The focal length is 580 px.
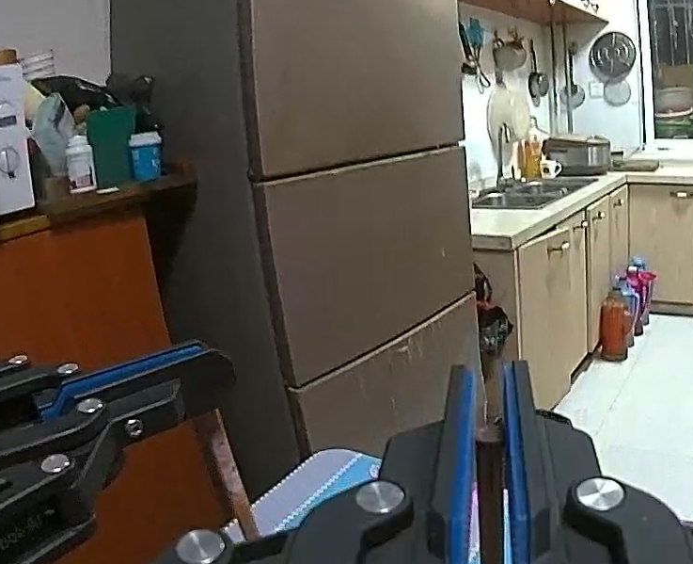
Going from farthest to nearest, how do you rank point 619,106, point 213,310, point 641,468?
point 619,106 → point 641,468 → point 213,310

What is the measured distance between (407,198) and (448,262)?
19.6 centimetres

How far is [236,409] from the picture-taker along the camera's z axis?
1.152 m

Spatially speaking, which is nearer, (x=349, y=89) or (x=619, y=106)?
(x=349, y=89)

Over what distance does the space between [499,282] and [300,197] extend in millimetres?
997

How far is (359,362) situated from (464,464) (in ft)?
3.245

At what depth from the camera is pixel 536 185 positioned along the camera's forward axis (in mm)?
2564

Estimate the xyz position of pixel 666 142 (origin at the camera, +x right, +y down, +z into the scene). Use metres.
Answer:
(1.871, -0.830, 2.973)

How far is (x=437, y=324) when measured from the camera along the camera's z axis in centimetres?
123.1

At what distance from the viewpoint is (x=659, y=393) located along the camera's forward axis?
2089mm

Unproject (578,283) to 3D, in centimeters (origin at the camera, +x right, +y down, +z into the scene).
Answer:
(92.2, 1.3, 217.5)

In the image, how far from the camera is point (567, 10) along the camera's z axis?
8.301ft

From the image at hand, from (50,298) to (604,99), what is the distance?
3.143 metres

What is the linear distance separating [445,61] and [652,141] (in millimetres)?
2471

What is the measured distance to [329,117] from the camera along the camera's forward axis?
94.5 centimetres

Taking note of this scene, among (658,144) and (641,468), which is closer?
(641,468)

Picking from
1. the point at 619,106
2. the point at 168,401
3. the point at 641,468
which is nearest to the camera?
the point at 168,401

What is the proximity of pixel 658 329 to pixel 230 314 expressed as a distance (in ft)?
7.928

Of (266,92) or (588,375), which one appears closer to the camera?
(266,92)

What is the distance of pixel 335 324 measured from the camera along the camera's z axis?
40.08 inches

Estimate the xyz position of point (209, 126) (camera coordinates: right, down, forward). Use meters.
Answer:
(-0.247, -0.260, 0.959)

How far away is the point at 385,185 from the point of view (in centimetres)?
107.1

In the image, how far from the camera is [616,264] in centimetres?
259.4
